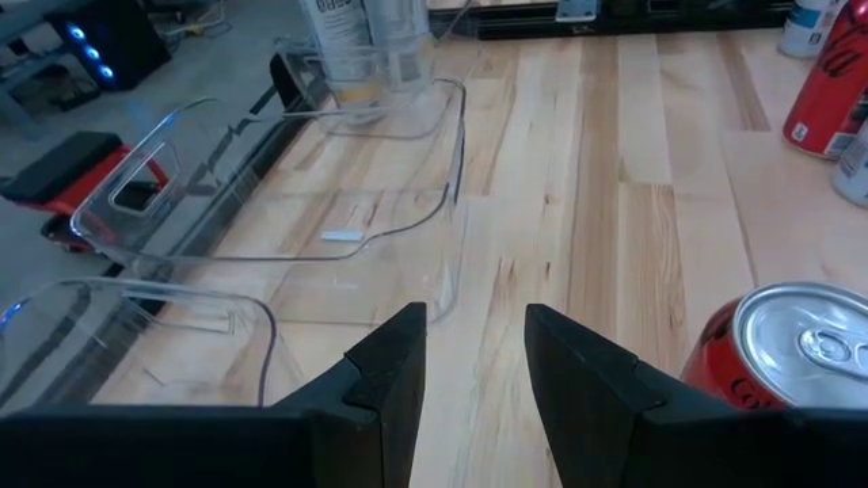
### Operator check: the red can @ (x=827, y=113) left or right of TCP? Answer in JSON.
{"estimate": "right"}

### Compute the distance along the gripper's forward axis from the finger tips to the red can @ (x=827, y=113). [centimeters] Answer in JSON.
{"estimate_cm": 26}

